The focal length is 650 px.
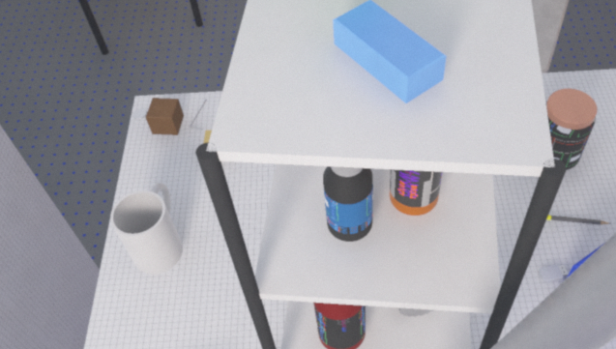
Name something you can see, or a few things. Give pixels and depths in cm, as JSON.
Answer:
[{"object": "jar", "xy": [570, 124], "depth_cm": 85.6}, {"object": "block", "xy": [389, 50], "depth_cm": 45.2}, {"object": "pencil", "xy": [576, 219], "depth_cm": 88.0}]

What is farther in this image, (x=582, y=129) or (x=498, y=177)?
(x=498, y=177)

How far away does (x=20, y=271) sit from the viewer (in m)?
1.212

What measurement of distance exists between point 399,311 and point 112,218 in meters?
0.376

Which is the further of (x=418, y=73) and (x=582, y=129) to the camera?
(x=582, y=129)

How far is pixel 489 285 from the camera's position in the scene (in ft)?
1.960

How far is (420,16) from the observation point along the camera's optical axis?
20.09 inches

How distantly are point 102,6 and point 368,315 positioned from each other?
231.8 cm

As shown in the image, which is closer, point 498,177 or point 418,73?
point 418,73

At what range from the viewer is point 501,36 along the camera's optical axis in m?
0.491

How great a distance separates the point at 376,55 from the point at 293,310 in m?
0.461

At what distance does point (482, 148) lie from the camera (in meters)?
0.427

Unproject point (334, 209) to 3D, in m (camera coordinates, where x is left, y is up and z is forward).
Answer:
(-0.024, -0.032, 0.600)

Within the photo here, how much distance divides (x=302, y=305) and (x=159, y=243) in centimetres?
19.9

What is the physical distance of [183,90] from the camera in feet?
7.933

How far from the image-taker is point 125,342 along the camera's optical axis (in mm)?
834

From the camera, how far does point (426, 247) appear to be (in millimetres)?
627

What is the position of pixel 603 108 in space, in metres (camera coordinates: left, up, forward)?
(-0.469, 0.104, 1.005)
